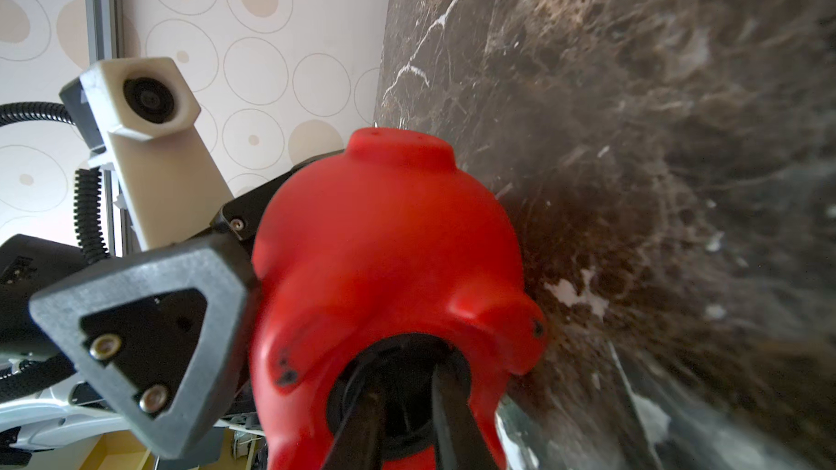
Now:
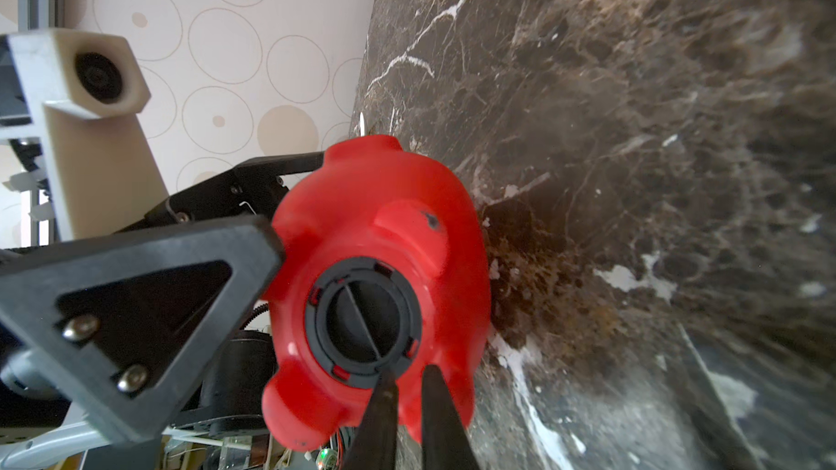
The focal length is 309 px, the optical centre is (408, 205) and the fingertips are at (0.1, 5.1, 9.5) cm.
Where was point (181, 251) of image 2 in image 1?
[159, 277]
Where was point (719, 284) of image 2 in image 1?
[641, 303]
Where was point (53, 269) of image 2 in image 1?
[70, 293]
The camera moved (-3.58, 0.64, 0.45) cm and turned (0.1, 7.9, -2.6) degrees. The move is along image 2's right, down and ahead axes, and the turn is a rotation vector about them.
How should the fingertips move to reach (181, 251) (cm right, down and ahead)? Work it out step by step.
In image 1: (159, 277)
Lens distortion: small
With the camera's turn undone = (159, 277) rotated by (-0.1, -7.9, 2.6) degrees = (76, 274)
Parallax in x = 76 - 181 = -105 px
Pixels from centre = 76 - 408 = -332 px
Depth = (focal length · move right - pixels from centre · move ahead) / parallax = (309 · (-3.58) - (-332) · 0.45) / (-105) = (-1106.22 - (-149.4)) / (-105) = -956.82 / (-105) = 9.1 cm
Right of the camera = (x - centre x) · depth / focal length = (181 - 408) · 9.1 / 309 = -6.7 cm
Down from the camera = (y - centre y) · depth / focal length = (251 - 205) · 9.1 / 309 = 1.4 cm
Offset = (right, down, depth) - fingertips = (-6.7, 1.4, 9.1) - (0.1, 5.1, 9.5) = (-6.8, -3.7, -0.4) cm
Would the fingertips close on that exact spot? no
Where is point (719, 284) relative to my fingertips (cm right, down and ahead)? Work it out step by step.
In image 1: (641, 303)
Lens distortion: small
With the camera's turn undone = (641, 303) rotated by (-0.1, -7.9, 2.6) degrees = (576, 304)
Parallax in x = 576 - 719 = -143 px
Pixels from centre = 576 - 408 = 168 px
Depth = (focal length · move right - pixels from centre · move ahead) / parallax = (309 · (-3.58) - 168 · 0.45) / (-143) = (-1106.22 - 75.6) / (-143) = -1181.82 / (-143) = 8.3 cm
Right of the camera = (x - centre x) · depth / focal length = (719 - 408) · 8.3 / 309 = 8.4 cm
Down from the camera = (y - centre y) · depth / focal length = (284 - 205) · 8.3 / 309 = 2.1 cm
Offset = (right, down, depth) - fingertips = (8.4, 2.1, 8.3) - (0.1, 5.1, 9.5) = (8.3, -3.0, -1.2) cm
Would the fingertips close on that exact spot? no
